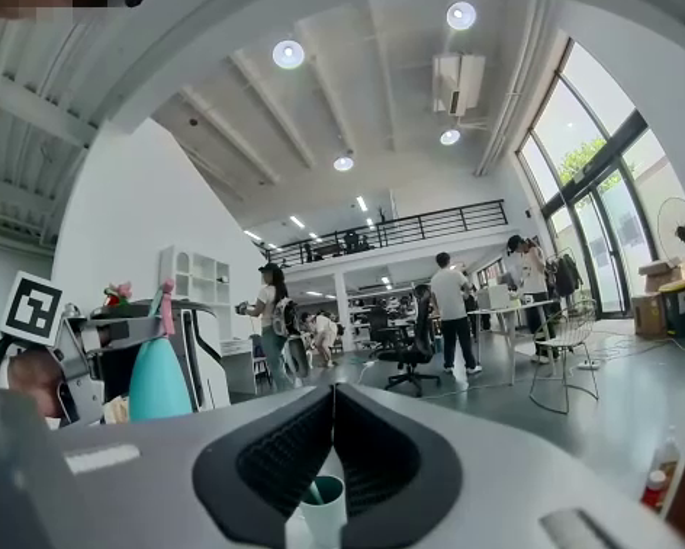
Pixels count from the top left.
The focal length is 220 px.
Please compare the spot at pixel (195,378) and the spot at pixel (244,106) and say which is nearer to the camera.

The spot at pixel (195,378).

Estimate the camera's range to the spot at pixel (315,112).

~15.6 ft.

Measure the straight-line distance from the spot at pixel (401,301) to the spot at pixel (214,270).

~13.7 ft.

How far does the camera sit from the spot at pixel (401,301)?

~17.4 ft.

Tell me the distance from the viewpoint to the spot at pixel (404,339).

~8.2 ft.

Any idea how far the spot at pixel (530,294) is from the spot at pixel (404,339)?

~5.0 ft.

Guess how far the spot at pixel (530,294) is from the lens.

~6.5 ft.

